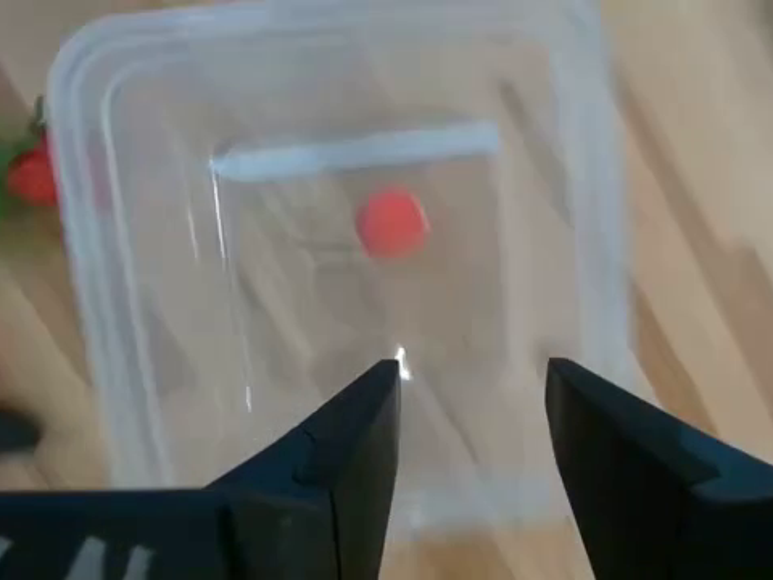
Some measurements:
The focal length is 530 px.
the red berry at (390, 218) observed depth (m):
0.224
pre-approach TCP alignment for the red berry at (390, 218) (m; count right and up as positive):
(-0.027, +0.007)
